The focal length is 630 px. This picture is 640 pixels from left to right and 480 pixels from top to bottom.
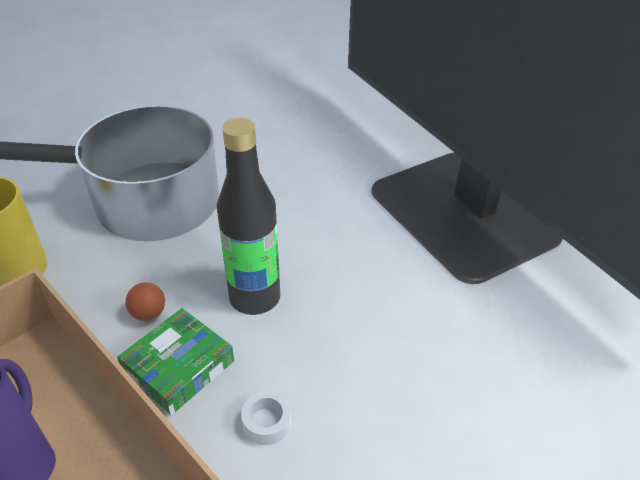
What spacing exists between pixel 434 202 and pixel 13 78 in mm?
762

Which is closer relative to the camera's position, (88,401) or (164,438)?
(164,438)

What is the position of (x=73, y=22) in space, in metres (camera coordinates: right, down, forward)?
(-0.489, -0.432, 1.256)

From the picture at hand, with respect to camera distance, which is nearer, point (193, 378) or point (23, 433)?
point (23, 433)

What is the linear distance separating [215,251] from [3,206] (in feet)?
0.827

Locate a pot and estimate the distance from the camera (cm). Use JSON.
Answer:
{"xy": [141, 158], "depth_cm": 90.2}

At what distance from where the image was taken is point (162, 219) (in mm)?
781

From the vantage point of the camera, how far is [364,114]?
40.17 inches

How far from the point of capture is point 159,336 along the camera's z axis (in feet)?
2.158

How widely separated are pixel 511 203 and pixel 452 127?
14.0cm

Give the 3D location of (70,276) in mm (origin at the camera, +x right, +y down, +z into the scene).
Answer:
(-298, 44, 757)

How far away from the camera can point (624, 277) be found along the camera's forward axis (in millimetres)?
634

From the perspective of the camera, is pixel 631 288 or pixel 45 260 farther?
pixel 45 260

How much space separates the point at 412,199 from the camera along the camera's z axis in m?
0.850

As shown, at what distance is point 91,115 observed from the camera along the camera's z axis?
1.012 m

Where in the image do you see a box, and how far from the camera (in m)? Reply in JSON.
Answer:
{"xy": [176, 360], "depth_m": 0.636}

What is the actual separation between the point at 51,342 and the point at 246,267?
0.228 metres

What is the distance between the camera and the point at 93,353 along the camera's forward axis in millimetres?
627

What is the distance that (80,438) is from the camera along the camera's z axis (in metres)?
0.600
